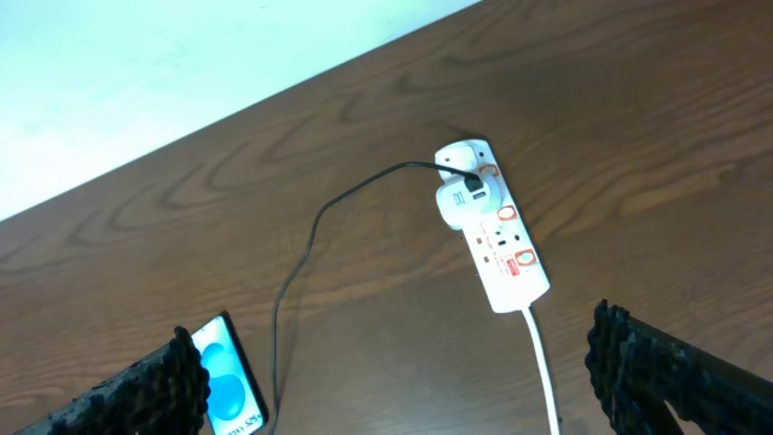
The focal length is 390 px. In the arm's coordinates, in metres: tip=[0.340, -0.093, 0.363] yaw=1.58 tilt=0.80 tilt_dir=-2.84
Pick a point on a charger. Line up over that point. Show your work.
Charger: at (458, 206)
Spot straight below the gripper: (480, 353)
Error right in the picture ≈ -0.010 m
Error up in the picture ≈ 0.153 m
Picture right, in the arm's axes = (cos(yaw), sin(yaw)) = (cos(1.58), sin(1.58)) = (-0.009, 1.000)
Picture up, in the arm's axes = (-sin(yaw), cos(yaw)) = (-1.000, -0.009)
Move = error right · picture right + error up · picture up = -0.010 · (-0.009, 1.000) + 0.153 · (-1.000, -0.009) = (-0.153, -0.011) m
Target = tip + move = (0.340, -0.093) + (-0.153, -0.011) = (0.187, -0.104) m
Length of the move = √((-0.153)² + (-0.011)²) = 0.153 m
Already lined up (within 0.02 m)? 0.153 ≥ 0.02, so no
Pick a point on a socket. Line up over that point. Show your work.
Socket: at (506, 243)
Spot straight below the gripper: (480, 353)
Error right in the picture ≈ 0.038 m
Error up in the picture ≈ 0.117 m
Picture right, in the arm's axes = (cos(yaw), sin(yaw)) = (cos(1.58), sin(1.58)) = (-0.009, 1.000)
Picture up, in the arm's axes = (-sin(yaw), cos(yaw)) = (-1.000, -0.009)
Move = error right · picture right + error up · picture up = 0.038 · (-0.009, 1.000) + 0.117 · (-1.000, -0.009) = (-0.117, 0.037) m
Target = tip + move = (0.340, -0.093) + (-0.117, 0.037) = (0.223, -0.056) m
Length of the move = √((-0.117)² + 0.037²) = 0.123 m
Already lined up (within 0.02 m)? 0.123 ≥ 0.02, so no
